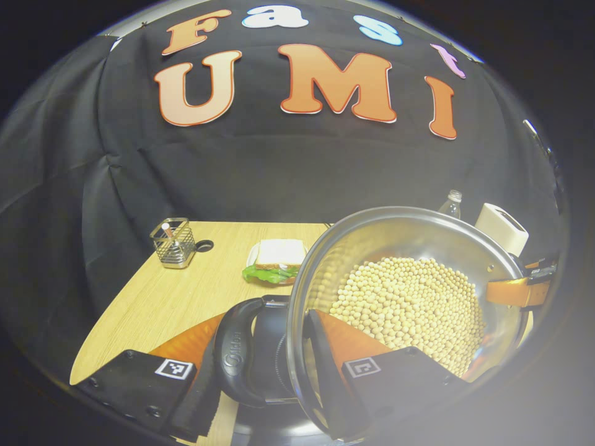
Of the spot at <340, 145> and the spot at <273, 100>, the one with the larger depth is the spot at <340, 145>.
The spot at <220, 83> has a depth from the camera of 38.2 cm.
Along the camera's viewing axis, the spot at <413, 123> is 44.0 cm out.
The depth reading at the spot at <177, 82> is 35.5 cm.
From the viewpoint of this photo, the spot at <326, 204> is 63.4 cm away.
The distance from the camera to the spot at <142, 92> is 34.5 cm.
